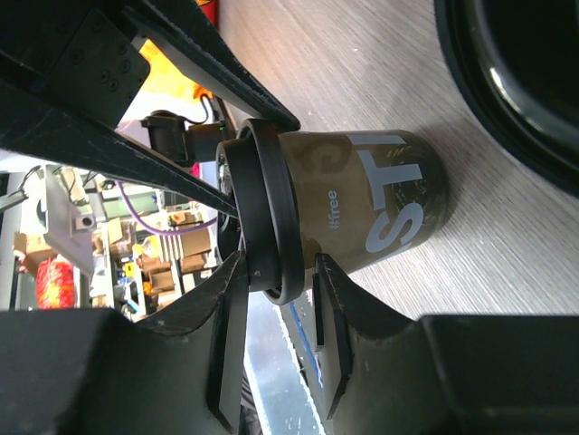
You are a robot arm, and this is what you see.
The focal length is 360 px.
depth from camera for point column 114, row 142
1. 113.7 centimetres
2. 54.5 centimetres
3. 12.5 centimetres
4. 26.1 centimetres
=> 3
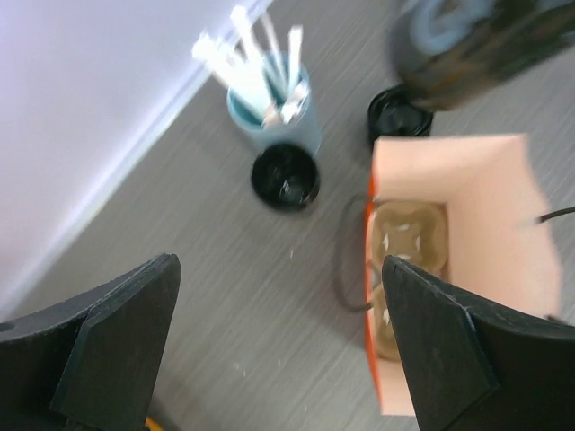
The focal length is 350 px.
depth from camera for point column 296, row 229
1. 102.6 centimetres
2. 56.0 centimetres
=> 2
